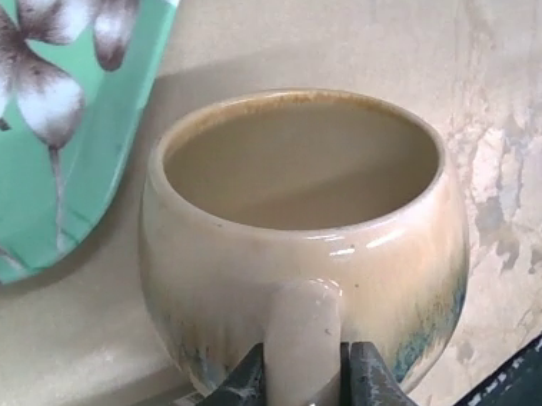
Input: Can you tell how far the spot at pixel (115, 109) is from the camera in centimeters? Tell me briefly.
Output: Measured from the camera, the spot at pixel (115, 109) is 21.2 cm away.
Input: Measure the spot at pixel (172, 328) to the spot at pixel (106, 236), straight line. Use centimeters. Tell me briefly.
Output: The distance from the spot at pixel (172, 328) to the spot at pixel (106, 236) is 6.4 cm.
Input: does the spot at pixel (92, 363) sit further than 8.9 cm away from the lens
Output: yes
Input: What depth would a depth sensor at the camera report for the spot at pixel (491, 40) in centimeters? Tell me briefly.
Output: Looking through the camera, the spot at pixel (491, 40) is about 33.0 cm away.
Input: For the log: distance between the spot at pixel (115, 109) and the spot at pixel (491, 40) in centimeters? Tell me briefly.
Output: distance from the spot at pixel (115, 109) to the spot at pixel (491, 40) is roughly 21.6 cm
Input: What's the depth to the spot at pixel (172, 328) in centimeters? Tell me briefly.
Output: The spot at pixel (172, 328) lies at roughly 16.8 cm from the camera.
